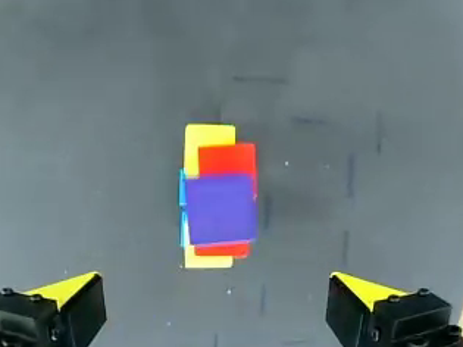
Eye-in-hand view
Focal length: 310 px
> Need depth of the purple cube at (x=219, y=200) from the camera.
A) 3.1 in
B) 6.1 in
B)
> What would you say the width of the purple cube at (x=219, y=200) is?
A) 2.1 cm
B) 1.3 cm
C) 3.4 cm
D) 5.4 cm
C)
